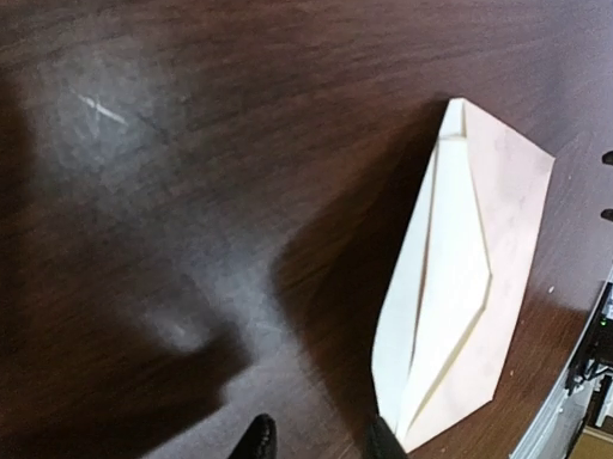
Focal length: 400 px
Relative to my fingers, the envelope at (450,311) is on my right.
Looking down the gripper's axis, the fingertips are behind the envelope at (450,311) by 7.2 centimeters.
